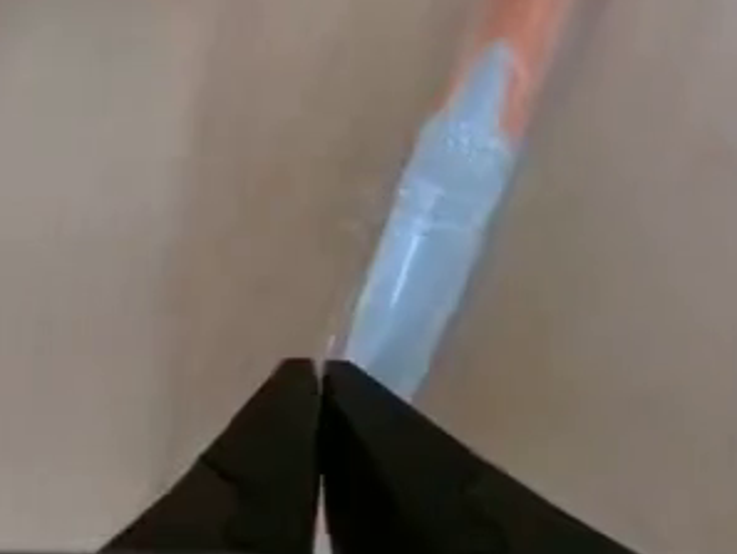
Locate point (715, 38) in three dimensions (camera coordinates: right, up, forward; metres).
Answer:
(0.050, 0.035, 0.125)

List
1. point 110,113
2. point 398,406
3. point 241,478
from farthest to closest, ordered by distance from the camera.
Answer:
point 110,113 → point 398,406 → point 241,478

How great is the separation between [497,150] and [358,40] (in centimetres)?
2.6

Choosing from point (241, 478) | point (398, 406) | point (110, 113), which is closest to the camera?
point (241, 478)

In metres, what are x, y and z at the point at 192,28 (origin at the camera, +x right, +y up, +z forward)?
(-0.027, 0.037, 0.117)

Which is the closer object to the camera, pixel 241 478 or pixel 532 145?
pixel 241 478

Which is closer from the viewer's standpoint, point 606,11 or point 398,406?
point 398,406

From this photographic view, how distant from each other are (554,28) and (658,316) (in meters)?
0.047

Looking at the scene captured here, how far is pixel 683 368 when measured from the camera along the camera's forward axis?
133 millimetres

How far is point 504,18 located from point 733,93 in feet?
0.116

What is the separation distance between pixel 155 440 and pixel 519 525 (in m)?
0.076

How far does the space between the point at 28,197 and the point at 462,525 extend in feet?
0.282

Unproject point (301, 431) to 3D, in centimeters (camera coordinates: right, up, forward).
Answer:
(-0.7, -1.6, 8.2)

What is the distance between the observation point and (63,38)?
0.378 ft

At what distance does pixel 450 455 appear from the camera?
0.257 ft

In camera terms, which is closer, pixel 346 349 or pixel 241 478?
pixel 241 478

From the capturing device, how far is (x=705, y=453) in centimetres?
13.6

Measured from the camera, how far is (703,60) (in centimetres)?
12.6

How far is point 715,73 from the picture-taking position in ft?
0.414

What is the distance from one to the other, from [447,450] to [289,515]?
21 mm

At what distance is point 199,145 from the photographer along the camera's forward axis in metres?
0.120

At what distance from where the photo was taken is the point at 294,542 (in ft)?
0.201

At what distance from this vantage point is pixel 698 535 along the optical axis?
0.453ft
